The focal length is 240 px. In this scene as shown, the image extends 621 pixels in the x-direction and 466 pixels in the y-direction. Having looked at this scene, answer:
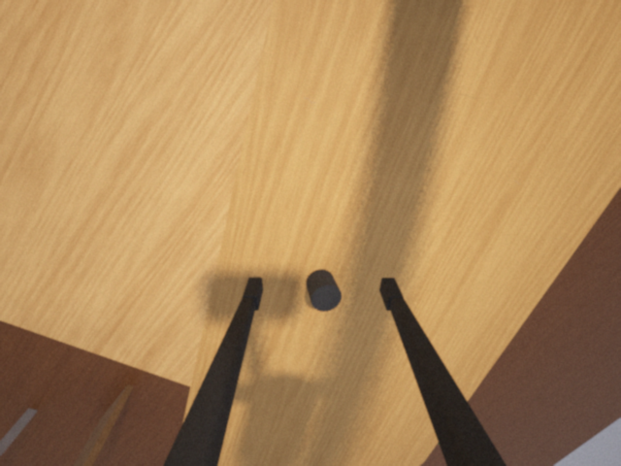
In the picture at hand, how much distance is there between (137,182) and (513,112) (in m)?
0.261

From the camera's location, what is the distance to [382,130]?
16.4cm

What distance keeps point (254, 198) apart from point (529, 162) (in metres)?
0.216

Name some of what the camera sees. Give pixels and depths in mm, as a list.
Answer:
- cap [323,290]: 176 mm

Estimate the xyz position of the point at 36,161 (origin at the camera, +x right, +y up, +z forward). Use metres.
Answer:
(-0.154, 0.040, 0.137)

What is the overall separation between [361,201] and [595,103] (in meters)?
0.193

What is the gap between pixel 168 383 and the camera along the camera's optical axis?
4.560 ft

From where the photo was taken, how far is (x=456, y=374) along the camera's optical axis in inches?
10.99

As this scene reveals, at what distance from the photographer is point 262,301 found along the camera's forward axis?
197mm

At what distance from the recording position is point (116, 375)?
1.307 m

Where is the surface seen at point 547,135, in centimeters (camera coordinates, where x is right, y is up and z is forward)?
(18.3, 7.5, 18.8)

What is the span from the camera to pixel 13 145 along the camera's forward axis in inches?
5.23

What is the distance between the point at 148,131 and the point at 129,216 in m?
0.055

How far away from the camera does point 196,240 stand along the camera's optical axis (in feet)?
0.557

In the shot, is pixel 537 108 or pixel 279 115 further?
pixel 537 108

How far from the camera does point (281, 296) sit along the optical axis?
0.652ft

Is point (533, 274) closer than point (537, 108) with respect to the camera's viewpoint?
No

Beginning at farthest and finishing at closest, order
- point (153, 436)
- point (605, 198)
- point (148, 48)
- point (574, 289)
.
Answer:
point (574, 289) > point (153, 436) > point (605, 198) > point (148, 48)
